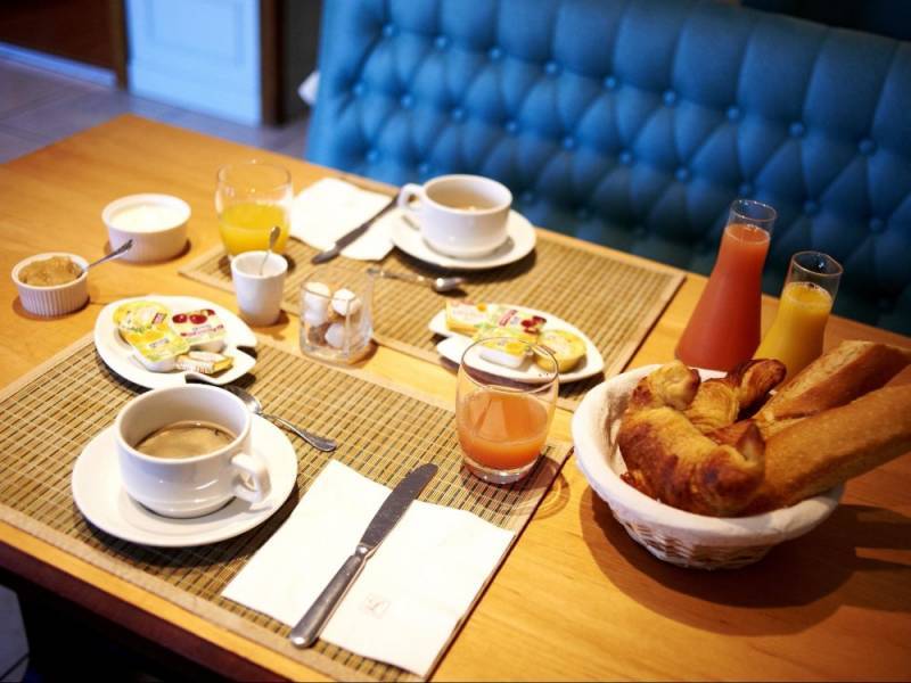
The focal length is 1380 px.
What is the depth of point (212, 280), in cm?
125.5
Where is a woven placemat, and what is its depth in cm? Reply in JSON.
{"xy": [522, 282], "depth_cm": 131.9}
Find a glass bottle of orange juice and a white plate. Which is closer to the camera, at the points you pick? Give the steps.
Glass bottle of orange juice: pixel (731, 293), depth ≈ 115.6 cm
White plate: pixel (164, 529), depth ≈ 94.5 cm
Depths: 94.5 < 115.6
Closer to the camera: white plate
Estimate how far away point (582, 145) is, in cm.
166.3
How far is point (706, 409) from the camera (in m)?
1.000
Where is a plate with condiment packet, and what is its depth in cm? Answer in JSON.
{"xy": [530, 365], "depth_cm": 111.6}
